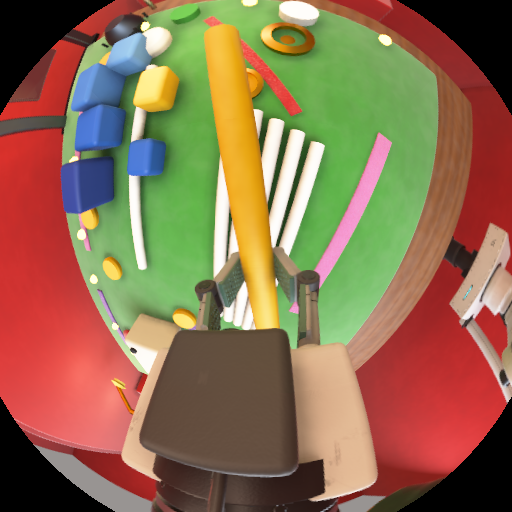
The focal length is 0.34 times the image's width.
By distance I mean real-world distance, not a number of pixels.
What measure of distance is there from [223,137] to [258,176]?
3.6 cm

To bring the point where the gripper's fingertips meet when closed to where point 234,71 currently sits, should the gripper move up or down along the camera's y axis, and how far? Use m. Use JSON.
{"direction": "up", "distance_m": 0.129}

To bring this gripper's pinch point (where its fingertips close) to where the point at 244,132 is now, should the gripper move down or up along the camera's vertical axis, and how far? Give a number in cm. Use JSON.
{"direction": "up", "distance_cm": 8.6}

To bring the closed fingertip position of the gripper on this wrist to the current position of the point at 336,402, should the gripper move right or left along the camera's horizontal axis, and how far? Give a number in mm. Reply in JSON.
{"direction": "right", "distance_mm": 21}

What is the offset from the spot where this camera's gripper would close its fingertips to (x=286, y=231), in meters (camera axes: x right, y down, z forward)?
(0.055, -0.055, 0.166)

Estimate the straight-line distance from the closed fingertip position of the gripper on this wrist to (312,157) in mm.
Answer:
220

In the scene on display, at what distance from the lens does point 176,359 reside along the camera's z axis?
0.03 meters

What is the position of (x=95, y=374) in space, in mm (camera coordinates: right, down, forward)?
(-1105, 816, 641)

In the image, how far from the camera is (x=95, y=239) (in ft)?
1.21

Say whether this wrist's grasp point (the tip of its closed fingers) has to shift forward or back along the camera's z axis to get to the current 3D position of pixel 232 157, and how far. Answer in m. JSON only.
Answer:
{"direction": "back", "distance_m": 0.059}

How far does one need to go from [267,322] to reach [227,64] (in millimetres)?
220

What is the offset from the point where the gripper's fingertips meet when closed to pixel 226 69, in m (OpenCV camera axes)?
(-0.022, -0.131, -0.091)

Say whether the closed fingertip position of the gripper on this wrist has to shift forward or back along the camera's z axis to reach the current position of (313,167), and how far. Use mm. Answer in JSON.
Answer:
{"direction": "forward", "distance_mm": 103}

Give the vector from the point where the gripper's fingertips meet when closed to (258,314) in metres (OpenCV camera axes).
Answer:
(0.000, 0.047, 0.005)

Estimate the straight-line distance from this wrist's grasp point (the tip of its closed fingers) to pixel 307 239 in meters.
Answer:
0.23

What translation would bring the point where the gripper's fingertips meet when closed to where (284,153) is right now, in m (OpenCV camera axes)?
(0.048, -0.192, 0.117)

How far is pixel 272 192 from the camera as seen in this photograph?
1.019 feet

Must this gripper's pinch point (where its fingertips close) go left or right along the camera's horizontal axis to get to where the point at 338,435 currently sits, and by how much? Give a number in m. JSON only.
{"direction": "right", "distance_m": 0.019}

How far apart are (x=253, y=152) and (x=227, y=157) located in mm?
17

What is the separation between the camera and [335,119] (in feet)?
0.76
